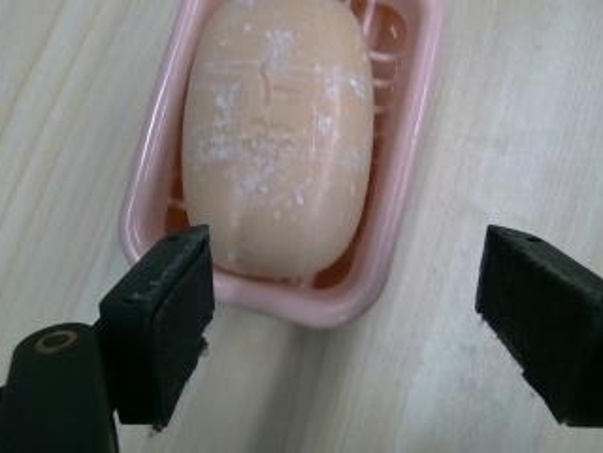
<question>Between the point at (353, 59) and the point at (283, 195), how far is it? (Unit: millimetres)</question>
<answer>46</answer>
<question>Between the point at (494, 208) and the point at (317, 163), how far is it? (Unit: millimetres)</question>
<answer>82</answer>
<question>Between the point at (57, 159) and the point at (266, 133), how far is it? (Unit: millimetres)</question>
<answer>98</answer>
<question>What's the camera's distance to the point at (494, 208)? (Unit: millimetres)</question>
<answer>156</answer>
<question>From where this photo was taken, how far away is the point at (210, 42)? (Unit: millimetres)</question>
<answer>125</answer>
